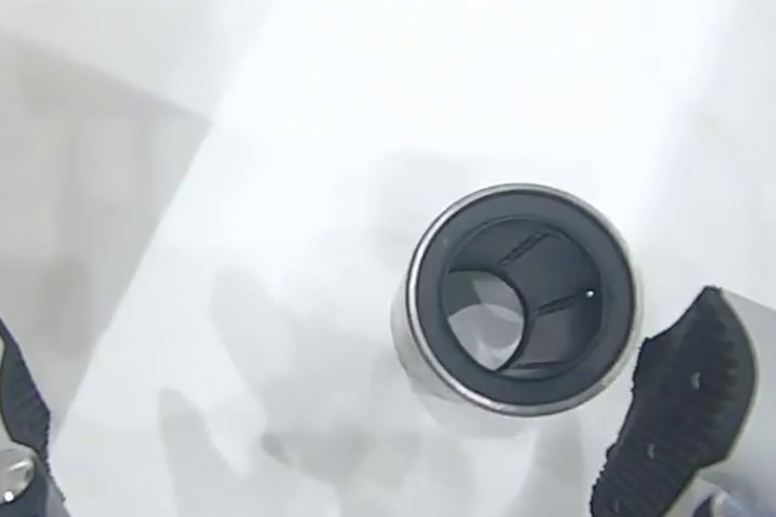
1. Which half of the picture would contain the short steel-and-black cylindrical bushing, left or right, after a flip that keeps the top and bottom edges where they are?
left
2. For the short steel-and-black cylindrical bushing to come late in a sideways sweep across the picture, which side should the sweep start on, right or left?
left
